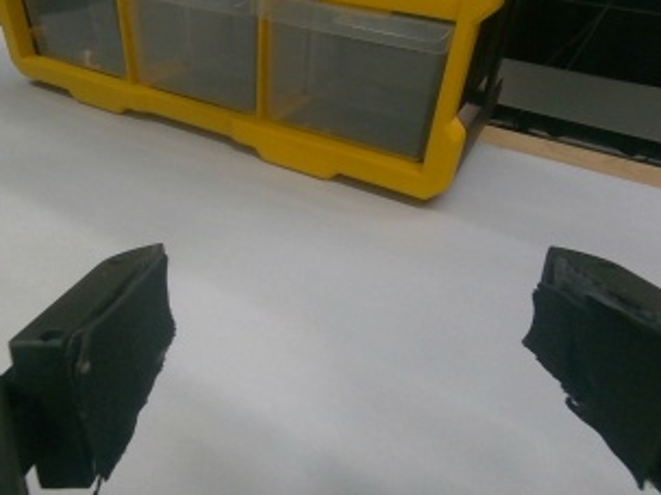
The depth at the cabinet near 333,153 is 302 millimeters.
A string stretched from the cabinet near 333,153 to the spot at pixel 568,194 would measure 165 millimeters.
As for the spot at pixel 381,417 and the spot at pixel 364,66, the farther away is the spot at pixel 364,66.
